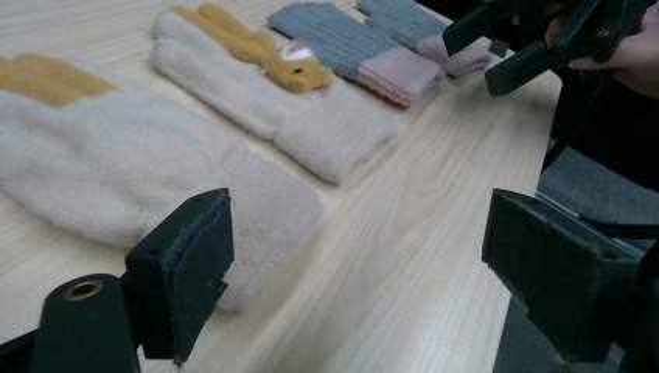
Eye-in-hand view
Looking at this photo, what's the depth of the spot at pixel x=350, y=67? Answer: approximately 26.9 cm
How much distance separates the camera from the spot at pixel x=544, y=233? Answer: approximately 7.7 cm
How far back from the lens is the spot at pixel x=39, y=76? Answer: approximately 18.2 cm
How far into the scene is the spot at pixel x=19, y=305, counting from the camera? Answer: approximately 12.6 cm
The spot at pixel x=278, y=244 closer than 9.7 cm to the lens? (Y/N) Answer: N
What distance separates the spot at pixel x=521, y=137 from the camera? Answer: approximately 29.1 cm
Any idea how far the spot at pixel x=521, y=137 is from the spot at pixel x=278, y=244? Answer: approximately 24.7 cm
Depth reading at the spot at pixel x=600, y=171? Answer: approximately 148.9 cm
